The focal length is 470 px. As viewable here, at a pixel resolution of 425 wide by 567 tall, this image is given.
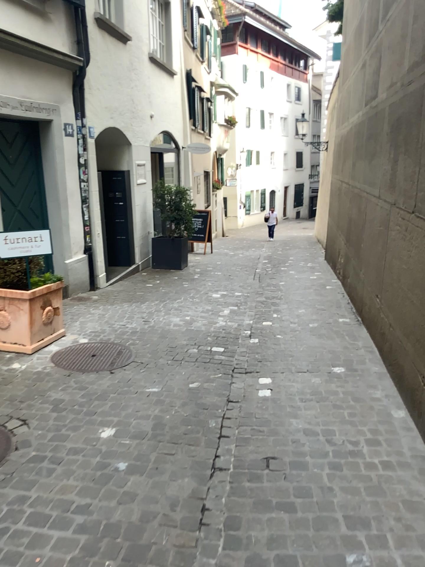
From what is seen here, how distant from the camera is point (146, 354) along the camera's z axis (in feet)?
13.6

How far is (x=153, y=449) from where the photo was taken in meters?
2.64

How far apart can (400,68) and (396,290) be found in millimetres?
1738

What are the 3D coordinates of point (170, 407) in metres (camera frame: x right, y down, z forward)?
(-0.28, 0.87, 3.15)

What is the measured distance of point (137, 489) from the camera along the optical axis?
2.29 meters

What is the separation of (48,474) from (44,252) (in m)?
2.25

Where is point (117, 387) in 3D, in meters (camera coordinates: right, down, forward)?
(-0.69, 0.81, 3.45)

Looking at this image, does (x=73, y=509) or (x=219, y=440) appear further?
(x=219, y=440)

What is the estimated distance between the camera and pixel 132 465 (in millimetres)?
2484

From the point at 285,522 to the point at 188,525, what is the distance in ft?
1.40

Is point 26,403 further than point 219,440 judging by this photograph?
Yes

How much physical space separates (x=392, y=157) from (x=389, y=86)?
582 millimetres

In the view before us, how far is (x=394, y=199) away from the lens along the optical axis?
384cm

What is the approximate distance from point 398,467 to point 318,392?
96 cm

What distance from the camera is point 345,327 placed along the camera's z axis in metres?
4.81

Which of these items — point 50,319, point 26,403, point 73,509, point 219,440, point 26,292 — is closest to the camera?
point 73,509

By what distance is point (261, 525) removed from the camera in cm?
206

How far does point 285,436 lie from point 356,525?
2.60 ft

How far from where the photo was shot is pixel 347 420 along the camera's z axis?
2.92 metres

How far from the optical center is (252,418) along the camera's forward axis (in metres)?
3.01

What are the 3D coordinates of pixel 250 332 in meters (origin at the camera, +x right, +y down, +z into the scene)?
(0.39, 0.56, 4.76)

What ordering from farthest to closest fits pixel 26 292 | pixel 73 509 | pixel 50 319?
pixel 50 319 > pixel 26 292 > pixel 73 509

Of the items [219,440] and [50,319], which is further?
[50,319]
